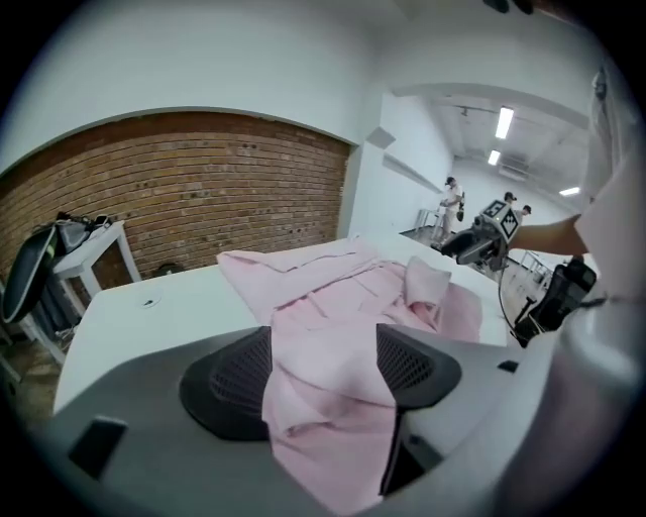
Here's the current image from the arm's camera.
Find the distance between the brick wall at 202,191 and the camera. 35.1 inches
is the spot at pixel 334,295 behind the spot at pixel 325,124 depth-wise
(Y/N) N
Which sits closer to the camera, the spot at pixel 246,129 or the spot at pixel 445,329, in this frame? The spot at pixel 445,329
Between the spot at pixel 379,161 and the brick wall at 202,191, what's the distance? 73.3 inches
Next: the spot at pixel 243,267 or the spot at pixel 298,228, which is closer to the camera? The spot at pixel 243,267
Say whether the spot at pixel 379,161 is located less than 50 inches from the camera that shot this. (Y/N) N
